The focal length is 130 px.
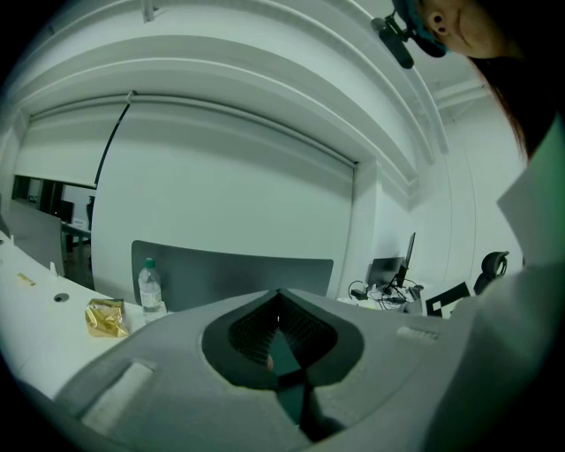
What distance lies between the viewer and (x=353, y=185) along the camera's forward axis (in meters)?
1.068

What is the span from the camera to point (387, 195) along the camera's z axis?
41.13 inches

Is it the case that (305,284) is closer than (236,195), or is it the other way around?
(305,284)

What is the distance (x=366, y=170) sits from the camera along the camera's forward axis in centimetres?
97.4

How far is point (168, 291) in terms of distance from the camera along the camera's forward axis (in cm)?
34.6

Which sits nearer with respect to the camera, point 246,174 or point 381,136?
point 246,174

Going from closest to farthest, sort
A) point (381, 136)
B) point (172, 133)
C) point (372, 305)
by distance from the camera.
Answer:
point (172, 133) < point (372, 305) < point (381, 136)

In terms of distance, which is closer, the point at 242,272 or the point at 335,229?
the point at 242,272

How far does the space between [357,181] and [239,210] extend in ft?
3.287

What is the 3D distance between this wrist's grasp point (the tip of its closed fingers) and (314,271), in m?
0.513

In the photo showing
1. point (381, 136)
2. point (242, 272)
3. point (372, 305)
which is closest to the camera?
point (242, 272)

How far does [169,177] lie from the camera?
1.792 feet

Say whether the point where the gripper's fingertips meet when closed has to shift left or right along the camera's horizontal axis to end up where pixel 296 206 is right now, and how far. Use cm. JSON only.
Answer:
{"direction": "right", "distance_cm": 9.1}

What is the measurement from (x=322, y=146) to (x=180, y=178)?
3.122 feet

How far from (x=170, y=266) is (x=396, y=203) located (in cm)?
181.8

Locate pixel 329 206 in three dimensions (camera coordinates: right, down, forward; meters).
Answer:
(0.365, -0.137, 0.951)

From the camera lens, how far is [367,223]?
91.5 cm

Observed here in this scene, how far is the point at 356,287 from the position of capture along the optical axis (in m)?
0.868

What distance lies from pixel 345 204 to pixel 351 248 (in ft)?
1.193

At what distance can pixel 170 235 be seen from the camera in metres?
0.558

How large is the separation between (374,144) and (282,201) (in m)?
1.031

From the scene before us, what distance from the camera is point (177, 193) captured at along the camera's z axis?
566 mm

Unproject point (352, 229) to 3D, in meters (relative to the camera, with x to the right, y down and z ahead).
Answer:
(0.593, 0.045, 1.017)

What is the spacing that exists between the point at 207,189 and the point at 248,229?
0.991 feet

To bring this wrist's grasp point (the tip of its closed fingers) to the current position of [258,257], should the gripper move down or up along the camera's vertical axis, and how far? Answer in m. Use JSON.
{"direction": "down", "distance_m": 0.065}

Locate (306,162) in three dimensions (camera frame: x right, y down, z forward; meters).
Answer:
(0.182, -0.429, 0.868)

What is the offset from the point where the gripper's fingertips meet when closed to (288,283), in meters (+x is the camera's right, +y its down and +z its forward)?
(0.024, 0.193, 0.413)
